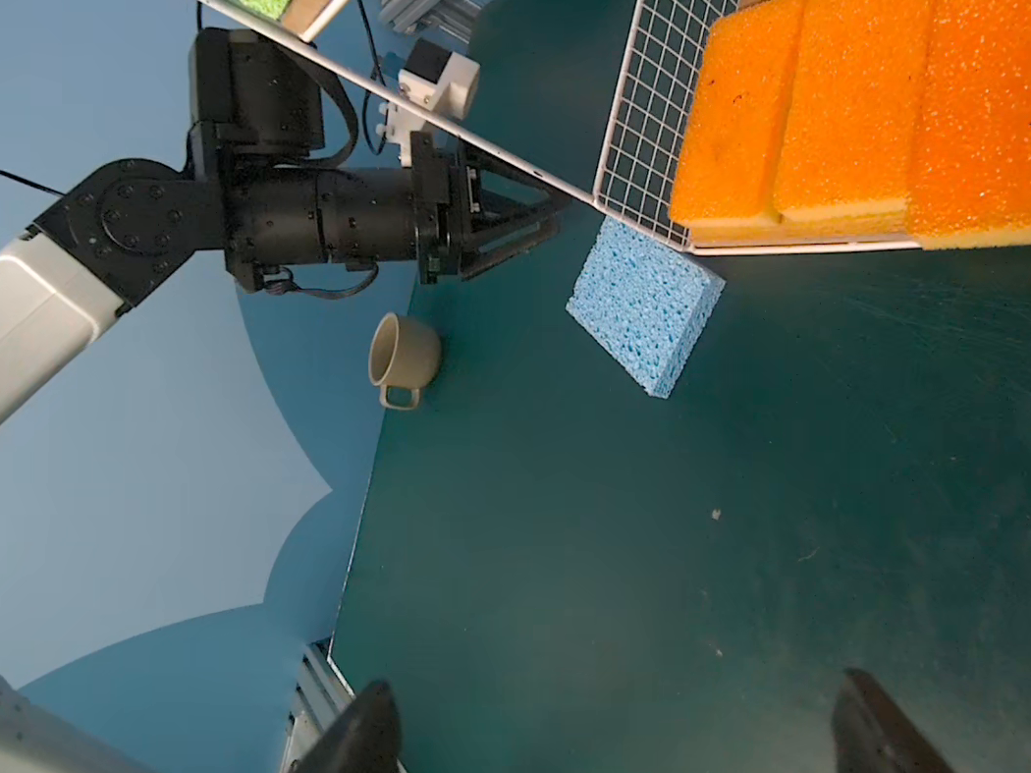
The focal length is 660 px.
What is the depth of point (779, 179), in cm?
32.7
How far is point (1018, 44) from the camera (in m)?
0.252
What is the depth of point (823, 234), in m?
0.320
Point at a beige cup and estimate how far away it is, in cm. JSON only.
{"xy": [405, 353], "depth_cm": 62.6}
